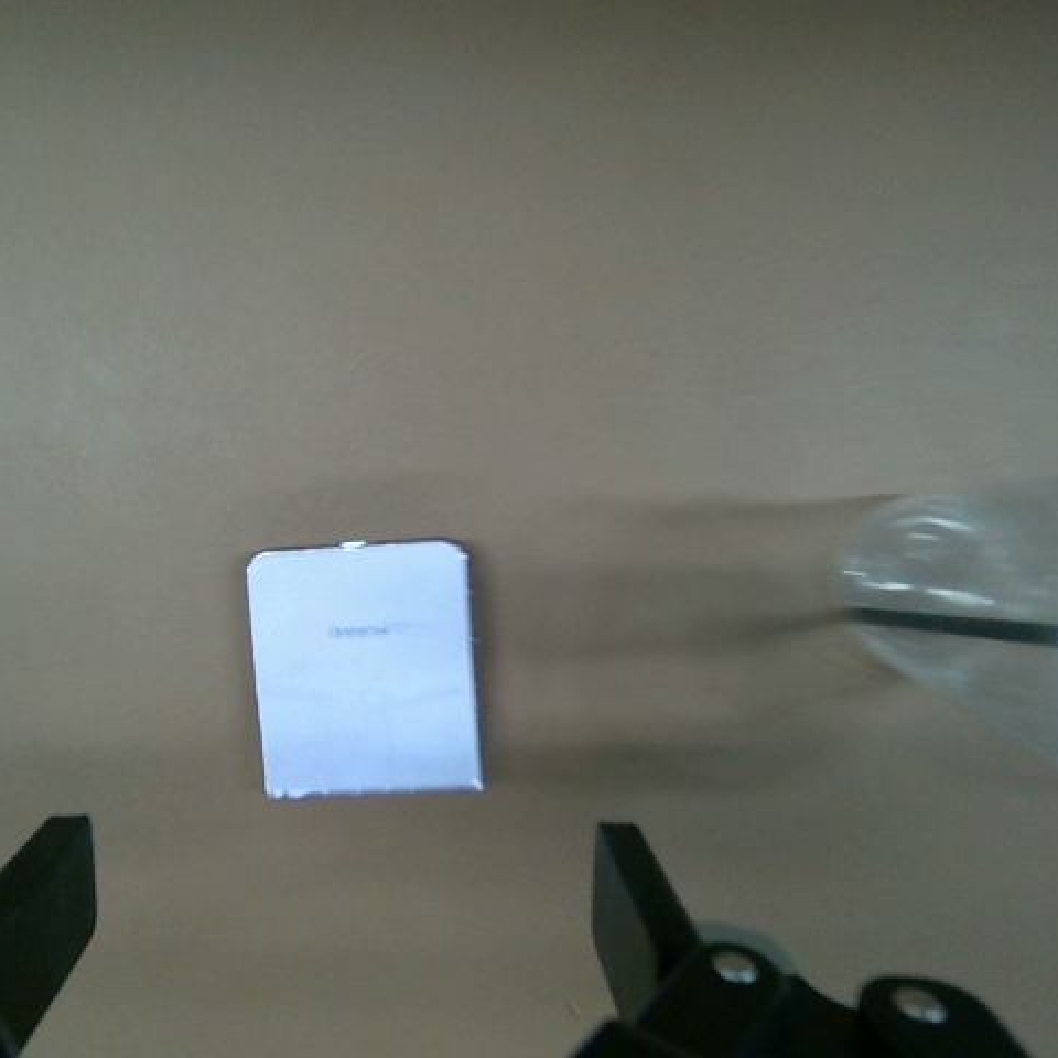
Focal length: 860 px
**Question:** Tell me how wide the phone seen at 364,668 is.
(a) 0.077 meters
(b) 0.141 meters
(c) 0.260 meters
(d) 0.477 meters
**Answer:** a

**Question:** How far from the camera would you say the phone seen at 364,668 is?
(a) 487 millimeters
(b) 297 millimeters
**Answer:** b

